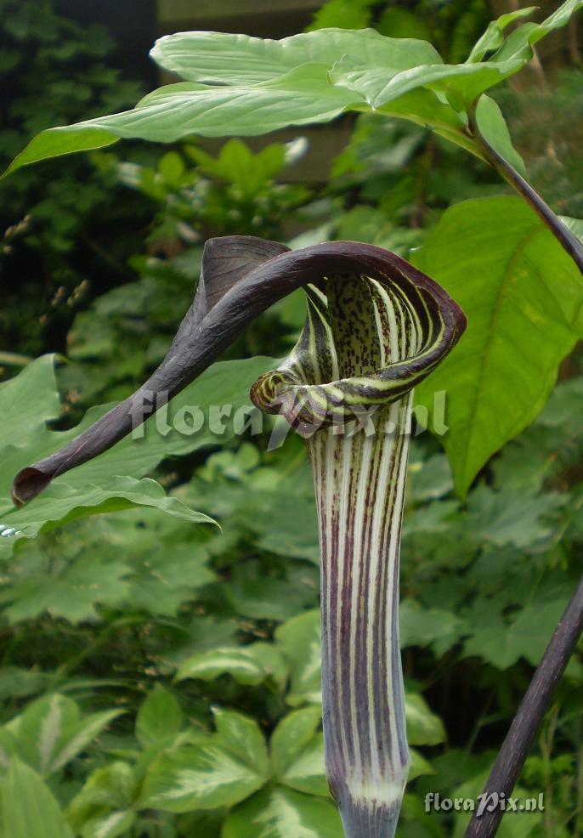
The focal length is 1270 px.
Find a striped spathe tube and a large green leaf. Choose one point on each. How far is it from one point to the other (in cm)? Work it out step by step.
Striped spathe tube: pixel (348, 466), depth ≈ 34.4 cm
Large green leaf: pixel (204, 112), depth ≈ 29.9 cm
Offset in the image plane ≈ 9.2 cm
Depth offset = 34.4 − 29.9 = 4.5 cm
Distance = √(offset in the image plane² + depth offset²) = √(9.2² + 4.5²) = 10.2 cm
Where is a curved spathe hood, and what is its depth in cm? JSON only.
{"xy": [227, 318], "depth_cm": 29.0}
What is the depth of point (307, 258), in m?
0.300
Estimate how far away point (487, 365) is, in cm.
42.4
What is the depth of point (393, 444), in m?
0.346
